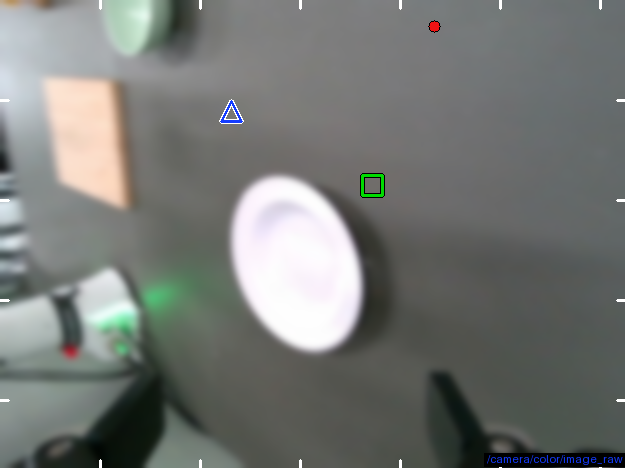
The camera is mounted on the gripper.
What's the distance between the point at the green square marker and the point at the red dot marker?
16.4cm.
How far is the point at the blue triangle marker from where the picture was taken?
61.0cm.
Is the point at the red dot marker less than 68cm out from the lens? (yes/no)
Yes.
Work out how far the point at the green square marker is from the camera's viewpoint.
48.0cm.
